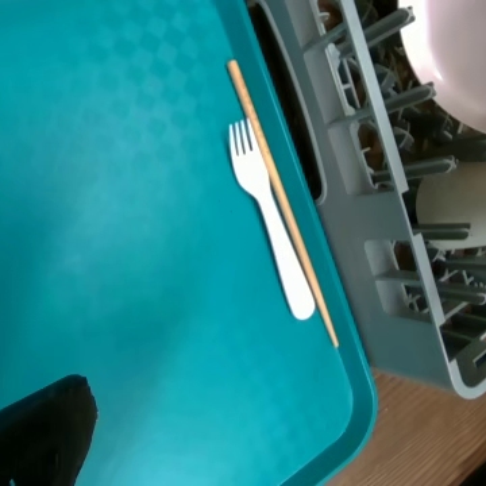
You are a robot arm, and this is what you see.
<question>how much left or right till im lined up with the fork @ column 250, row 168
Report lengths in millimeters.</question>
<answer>left 39 mm</answer>
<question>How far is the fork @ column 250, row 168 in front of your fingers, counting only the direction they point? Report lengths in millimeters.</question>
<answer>around 246 mm</answer>
